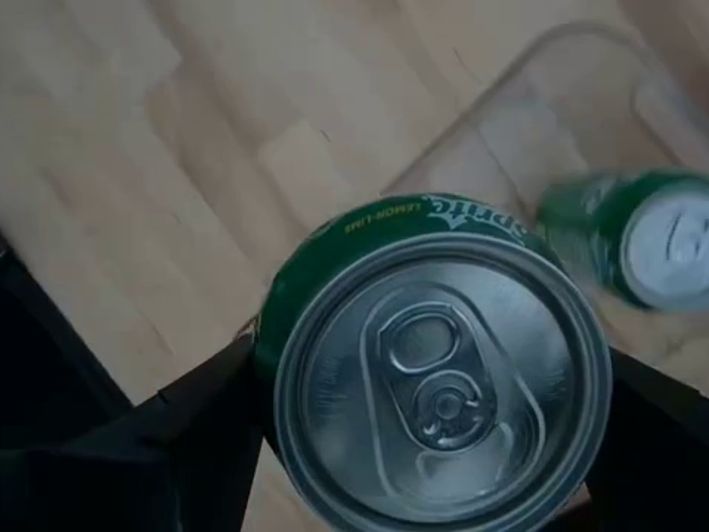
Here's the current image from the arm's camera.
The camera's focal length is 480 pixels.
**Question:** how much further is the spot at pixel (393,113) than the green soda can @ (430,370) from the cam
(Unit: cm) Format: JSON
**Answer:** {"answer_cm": 24.4}

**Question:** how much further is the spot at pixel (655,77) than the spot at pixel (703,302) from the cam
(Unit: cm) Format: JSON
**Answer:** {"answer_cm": 9.4}

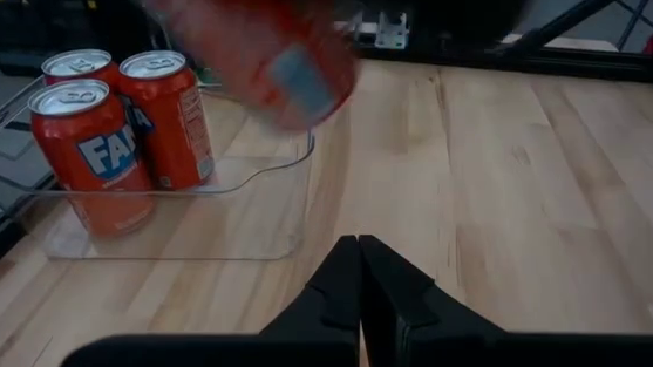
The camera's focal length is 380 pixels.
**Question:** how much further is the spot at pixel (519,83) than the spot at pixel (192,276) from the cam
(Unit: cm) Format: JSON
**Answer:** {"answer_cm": 28.6}

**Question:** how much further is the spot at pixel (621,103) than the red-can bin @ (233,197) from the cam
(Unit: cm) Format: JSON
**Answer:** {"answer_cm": 17.3}

